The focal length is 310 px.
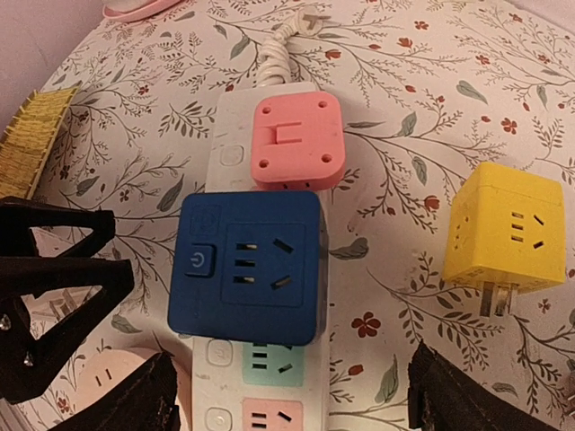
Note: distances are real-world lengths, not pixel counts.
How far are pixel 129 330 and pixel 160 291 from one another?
1.67 inches

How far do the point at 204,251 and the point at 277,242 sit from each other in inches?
1.12

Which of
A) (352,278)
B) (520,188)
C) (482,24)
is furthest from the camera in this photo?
(482,24)

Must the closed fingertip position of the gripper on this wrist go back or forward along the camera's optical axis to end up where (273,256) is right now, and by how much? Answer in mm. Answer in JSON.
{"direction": "forward", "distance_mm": 18}

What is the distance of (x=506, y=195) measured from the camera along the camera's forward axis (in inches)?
5.16

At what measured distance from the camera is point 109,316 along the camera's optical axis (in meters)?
0.208

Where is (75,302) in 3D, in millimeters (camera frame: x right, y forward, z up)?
(-176, 203, -73)

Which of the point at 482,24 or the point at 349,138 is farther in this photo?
the point at 482,24

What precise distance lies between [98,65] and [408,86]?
0.394 metres

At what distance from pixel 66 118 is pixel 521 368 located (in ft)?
1.713

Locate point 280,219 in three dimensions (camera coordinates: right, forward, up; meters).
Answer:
(-0.003, 0.116, -0.002)

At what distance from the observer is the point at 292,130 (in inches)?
7.03

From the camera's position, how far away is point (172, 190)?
0.236 m

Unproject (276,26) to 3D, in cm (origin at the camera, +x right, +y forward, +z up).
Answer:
(-1.4, 28.8, 20.1)

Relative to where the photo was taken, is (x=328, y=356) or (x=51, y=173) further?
(x=51, y=173)

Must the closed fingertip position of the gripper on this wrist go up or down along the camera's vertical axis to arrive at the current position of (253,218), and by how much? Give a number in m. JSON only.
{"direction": "up", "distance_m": 0.050}

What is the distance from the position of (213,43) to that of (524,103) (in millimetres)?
321

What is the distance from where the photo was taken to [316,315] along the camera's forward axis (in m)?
0.103

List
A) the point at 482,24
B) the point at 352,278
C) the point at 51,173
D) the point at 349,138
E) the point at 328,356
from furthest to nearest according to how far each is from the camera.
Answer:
the point at 51,173
the point at 482,24
the point at 349,138
the point at 352,278
the point at 328,356

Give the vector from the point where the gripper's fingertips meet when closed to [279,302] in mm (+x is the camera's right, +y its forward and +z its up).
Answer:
(-5, 12, 21)

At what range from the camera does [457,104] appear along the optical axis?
21.9cm

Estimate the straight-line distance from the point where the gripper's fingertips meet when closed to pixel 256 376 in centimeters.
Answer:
7.0

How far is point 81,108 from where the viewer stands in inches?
12.07

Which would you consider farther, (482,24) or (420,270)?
(482,24)

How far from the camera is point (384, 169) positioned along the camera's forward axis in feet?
0.693

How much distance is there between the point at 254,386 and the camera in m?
0.148

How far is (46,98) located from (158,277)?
31.4 cm
